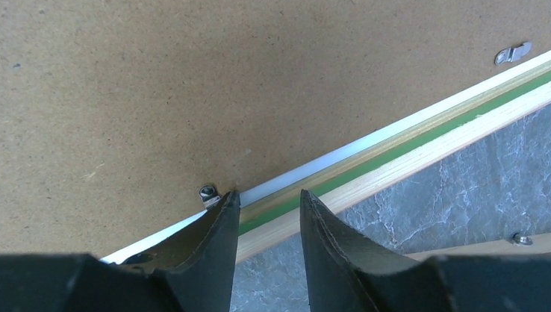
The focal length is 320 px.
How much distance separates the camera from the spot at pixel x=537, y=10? 0.171 m from the camera.
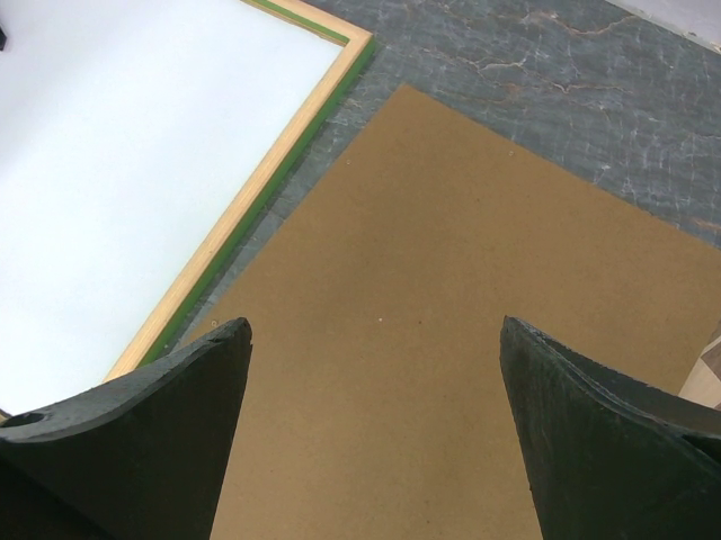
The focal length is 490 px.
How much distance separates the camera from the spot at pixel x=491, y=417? 0.326 m from the camera.
